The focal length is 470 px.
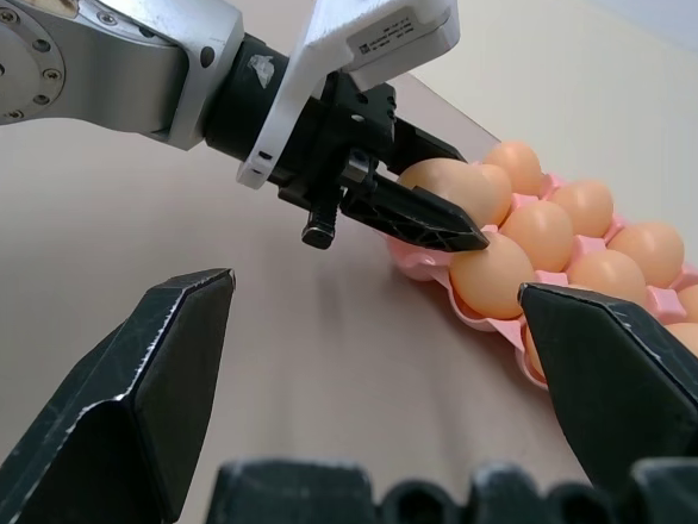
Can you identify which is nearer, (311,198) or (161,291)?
(161,291)

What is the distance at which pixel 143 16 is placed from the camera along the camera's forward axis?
0.525ft

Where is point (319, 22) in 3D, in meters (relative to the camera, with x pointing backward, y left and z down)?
(-0.161, 0.010, -0.083)

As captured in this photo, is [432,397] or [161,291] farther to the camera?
[432,397]

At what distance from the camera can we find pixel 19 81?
156mm

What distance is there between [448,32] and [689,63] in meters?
0.57

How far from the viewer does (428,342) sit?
260 mm

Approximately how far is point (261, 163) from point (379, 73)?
5.7 cm

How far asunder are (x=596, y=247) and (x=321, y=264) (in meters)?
0.16

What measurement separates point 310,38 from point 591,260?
18.6 cm

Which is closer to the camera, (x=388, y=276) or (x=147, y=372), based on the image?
(x=147, y=372)

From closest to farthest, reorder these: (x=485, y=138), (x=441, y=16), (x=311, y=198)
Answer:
(x=441, y=16) < (x=311, y=198) < (x=485, y=138)

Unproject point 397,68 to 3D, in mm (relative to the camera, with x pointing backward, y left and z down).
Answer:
(-169, -17, -70)

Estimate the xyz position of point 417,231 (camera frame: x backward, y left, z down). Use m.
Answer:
(-0.222, -0.032, -0.014)

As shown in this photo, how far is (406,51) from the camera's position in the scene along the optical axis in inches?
6.36

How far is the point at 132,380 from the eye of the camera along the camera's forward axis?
0.06m

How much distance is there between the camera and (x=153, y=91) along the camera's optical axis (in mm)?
173

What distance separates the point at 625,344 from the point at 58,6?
18.0cm

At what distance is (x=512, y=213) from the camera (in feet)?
0.91

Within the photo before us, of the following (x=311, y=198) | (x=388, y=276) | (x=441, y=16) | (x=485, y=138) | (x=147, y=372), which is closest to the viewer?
(x=147, y=372)

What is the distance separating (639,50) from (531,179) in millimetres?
425

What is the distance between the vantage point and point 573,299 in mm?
84

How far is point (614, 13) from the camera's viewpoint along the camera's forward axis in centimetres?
59.5
